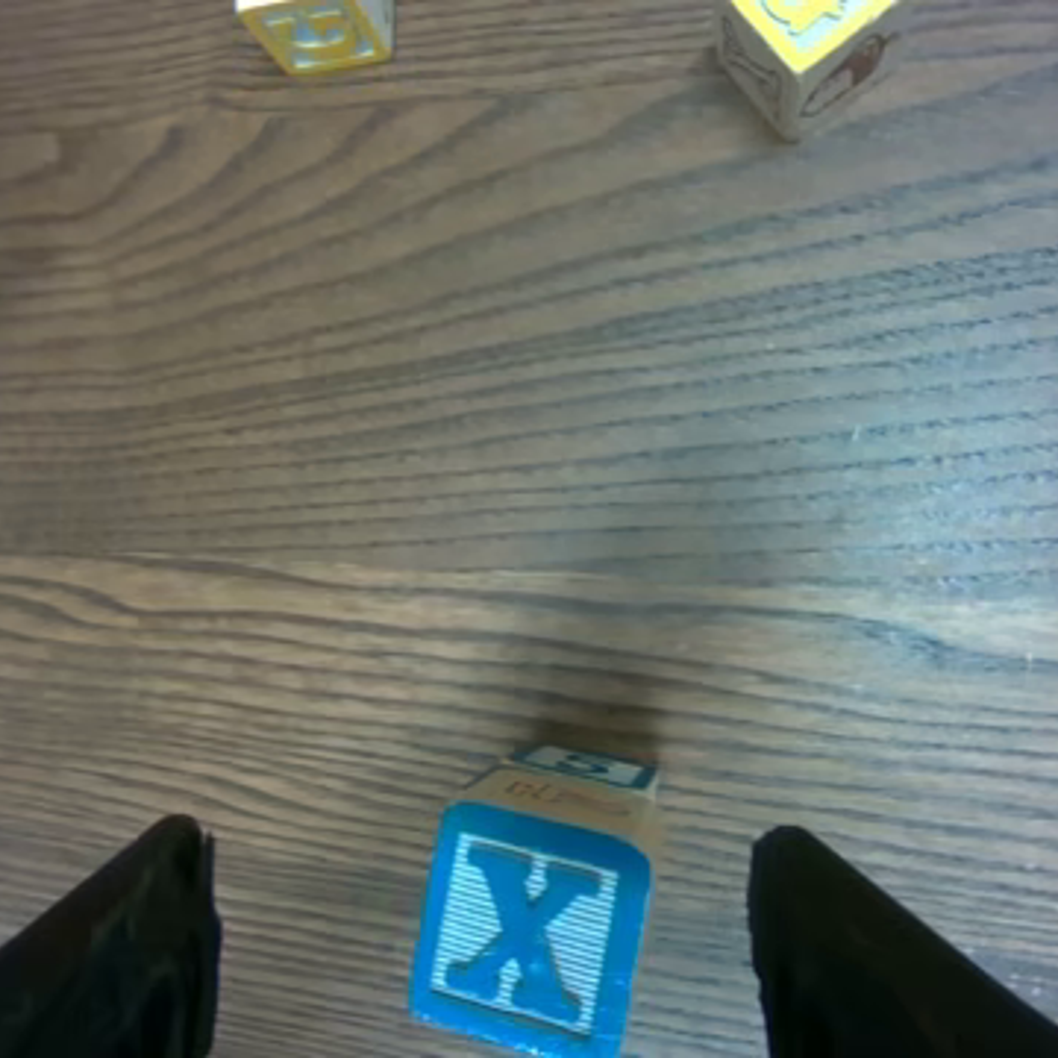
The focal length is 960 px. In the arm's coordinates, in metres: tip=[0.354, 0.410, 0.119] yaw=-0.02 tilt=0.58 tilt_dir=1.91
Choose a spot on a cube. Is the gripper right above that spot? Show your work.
Cube: pixel (551, 833)
Where the gripper would land: (564, 809)
Gap right in the picture ~ -0.002 m
Gap up in the picture ~ -0.003 m
Picture right, in the arm's axes = (cos(yaw), sin(yaw)) = (cos(-0.02), sin(-0.02)) = (1.000, -0.020)
Picture up, in the arm's axes = (-sin(yaw), cos(yaw)) = (0.020, 1.000)
Move = gap right * picture right + gap up * picture up = -0.002 * (1.000, -0.020) + (-0.003) * (0.020, 1.000) = (-0.002, -0.003) m
Goal = tip + move = (0.354, 0.410) + (-0.002, -0.003) = (0.352, 0.407) m
Length of the move = sqrt((-0.002)**2 + (-0.003)**2) = 0.004 m
Lined up (within 0.02 m)? 0.004 < 0.02, so yes
